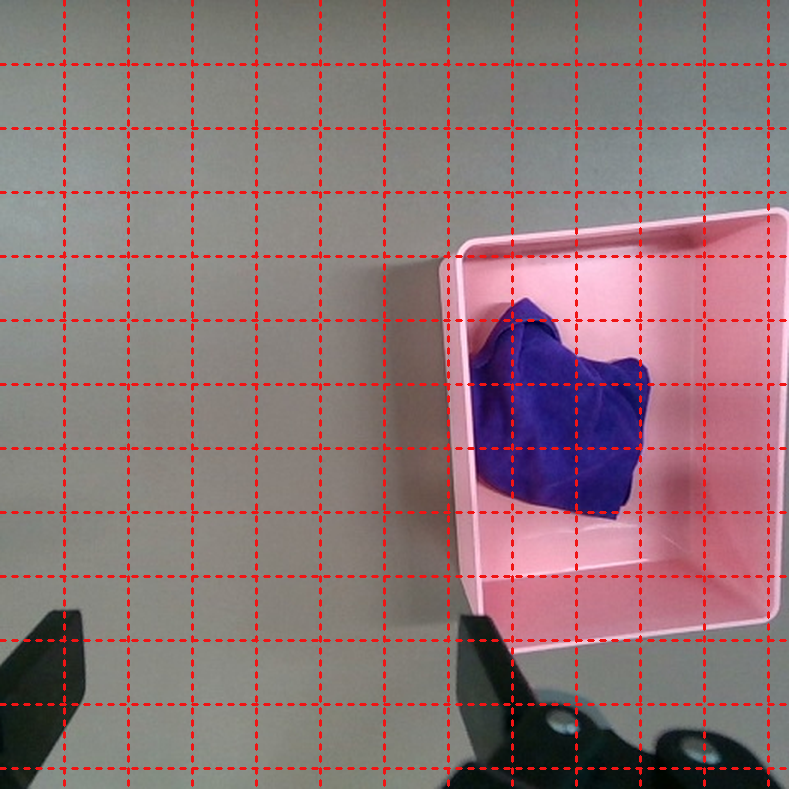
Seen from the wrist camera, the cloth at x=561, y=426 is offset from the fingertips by 21.8 centimeters to the right.
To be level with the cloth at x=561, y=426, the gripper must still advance 37.2 centimeters.
